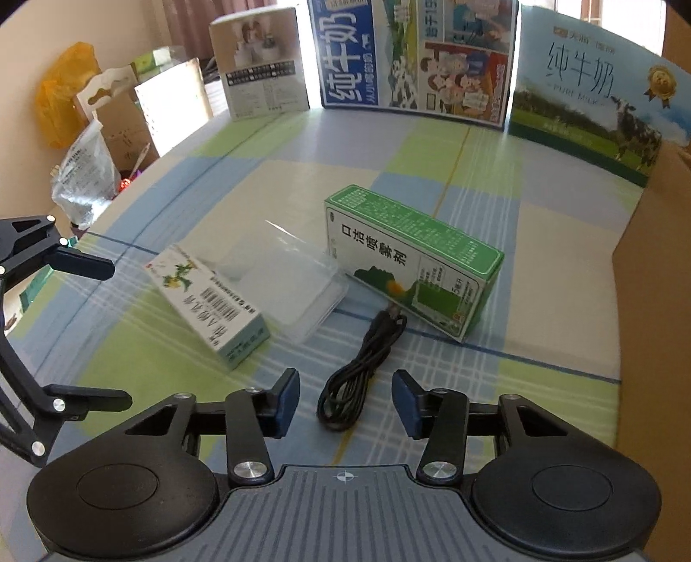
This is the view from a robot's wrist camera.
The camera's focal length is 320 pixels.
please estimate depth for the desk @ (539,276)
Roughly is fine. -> 22 cm
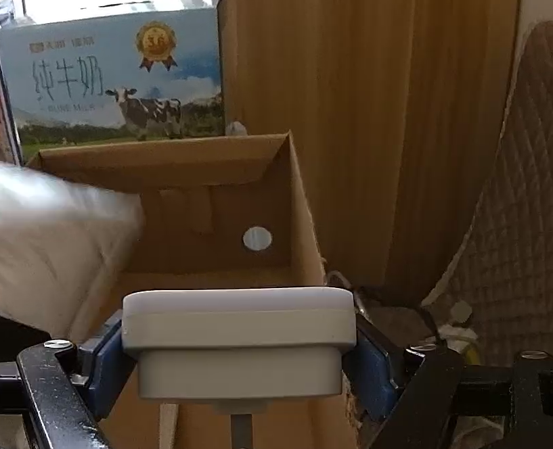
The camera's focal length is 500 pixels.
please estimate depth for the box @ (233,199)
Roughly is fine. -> 41 cm
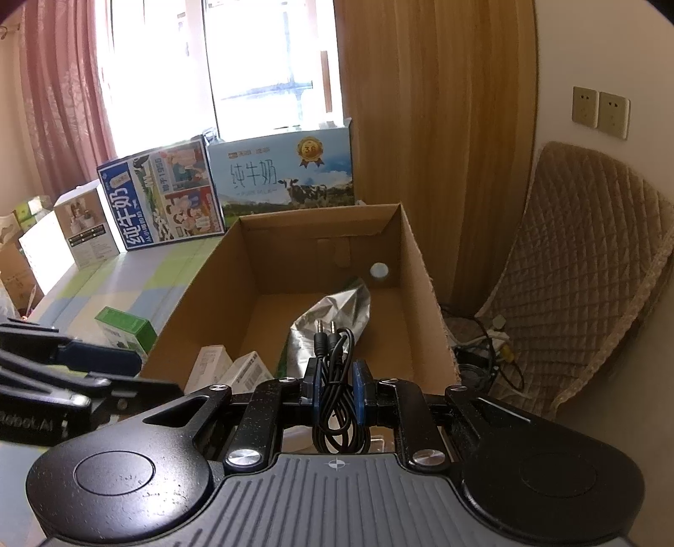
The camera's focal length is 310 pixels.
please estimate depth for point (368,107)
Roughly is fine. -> 59 cm
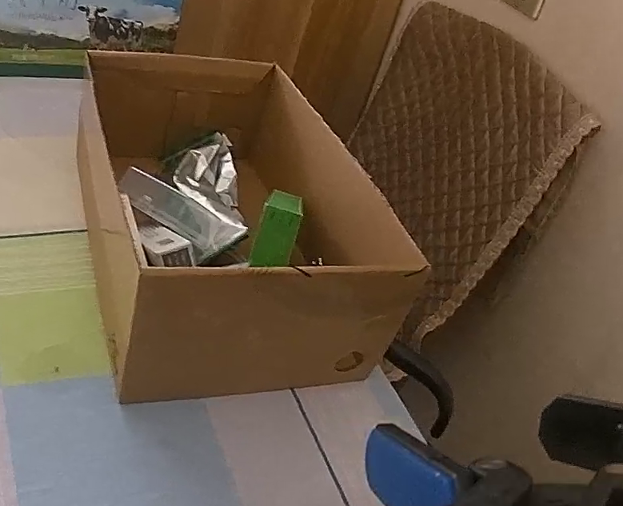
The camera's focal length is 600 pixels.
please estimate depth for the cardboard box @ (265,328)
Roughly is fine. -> 39 cm
